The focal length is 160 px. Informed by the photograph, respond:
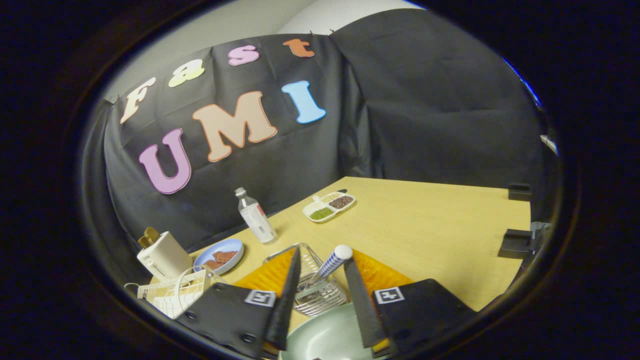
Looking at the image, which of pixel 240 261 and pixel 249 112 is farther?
pixel 249 112

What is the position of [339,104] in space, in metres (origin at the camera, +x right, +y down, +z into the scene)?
(0.099, -0.562, 0.863)

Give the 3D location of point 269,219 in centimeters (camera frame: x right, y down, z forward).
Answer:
(-22.0, 15.5, 63.0)

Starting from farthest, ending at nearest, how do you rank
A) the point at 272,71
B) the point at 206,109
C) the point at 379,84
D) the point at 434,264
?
the point at 379,84, the point at 272,71, the point at 206,109, the point at 434,264

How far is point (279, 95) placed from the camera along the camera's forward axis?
74.5cm

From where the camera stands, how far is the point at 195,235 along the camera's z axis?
638 millimetres

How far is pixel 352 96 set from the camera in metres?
0.90

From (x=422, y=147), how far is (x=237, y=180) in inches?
40.35

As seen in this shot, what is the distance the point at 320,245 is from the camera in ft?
1.19

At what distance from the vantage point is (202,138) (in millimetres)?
606

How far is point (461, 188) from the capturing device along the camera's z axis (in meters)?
0.33

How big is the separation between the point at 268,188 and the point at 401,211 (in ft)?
2.10

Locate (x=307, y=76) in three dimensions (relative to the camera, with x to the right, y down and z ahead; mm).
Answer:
(-99, -777, 787)

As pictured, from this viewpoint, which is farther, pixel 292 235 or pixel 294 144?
pixel 294 144

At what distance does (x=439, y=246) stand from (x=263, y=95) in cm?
99.0

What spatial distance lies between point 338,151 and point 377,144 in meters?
0.33

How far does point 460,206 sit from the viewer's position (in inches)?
10.53

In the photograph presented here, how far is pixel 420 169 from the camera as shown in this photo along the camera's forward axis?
88.2 cm

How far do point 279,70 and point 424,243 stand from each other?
111.9cm

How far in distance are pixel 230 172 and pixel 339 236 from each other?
2.062ft

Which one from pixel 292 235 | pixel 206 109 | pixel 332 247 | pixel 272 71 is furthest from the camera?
pixel 272 71

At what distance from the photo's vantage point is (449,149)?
0.67 meters

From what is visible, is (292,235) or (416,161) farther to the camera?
(416,161)
